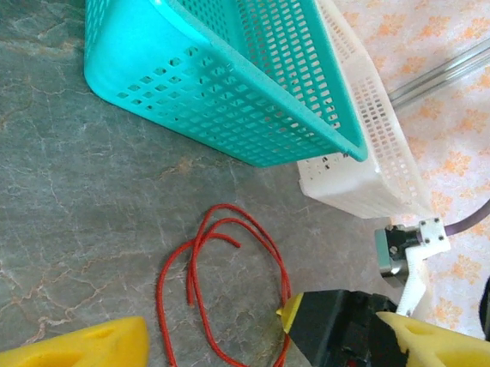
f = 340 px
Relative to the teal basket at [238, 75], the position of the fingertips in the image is lower.
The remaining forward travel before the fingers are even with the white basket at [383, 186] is 0.250 m.
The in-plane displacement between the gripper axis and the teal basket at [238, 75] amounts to 0.011 m left and 0.057 m up.
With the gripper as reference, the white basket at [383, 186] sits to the right.
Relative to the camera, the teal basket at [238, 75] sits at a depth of 0.174 m.
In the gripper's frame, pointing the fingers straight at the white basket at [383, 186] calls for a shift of 0.126 m right and 0.059 m down.
